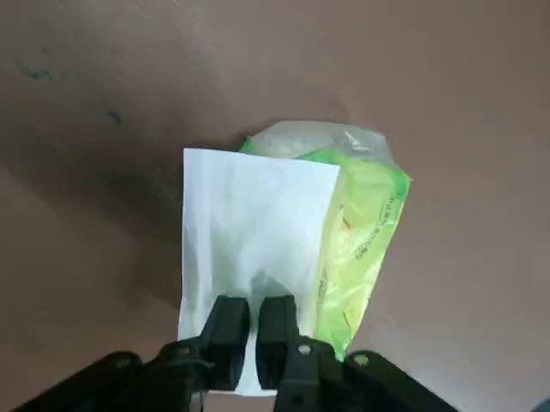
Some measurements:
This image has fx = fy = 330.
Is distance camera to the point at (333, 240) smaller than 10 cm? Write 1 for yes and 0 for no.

0

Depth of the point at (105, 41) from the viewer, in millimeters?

146 mm

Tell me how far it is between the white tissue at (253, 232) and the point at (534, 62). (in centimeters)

22.8 cm

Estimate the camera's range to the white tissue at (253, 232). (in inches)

5.8 in

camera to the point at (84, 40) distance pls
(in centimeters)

14.4 cm

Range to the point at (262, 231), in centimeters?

14.7 cm

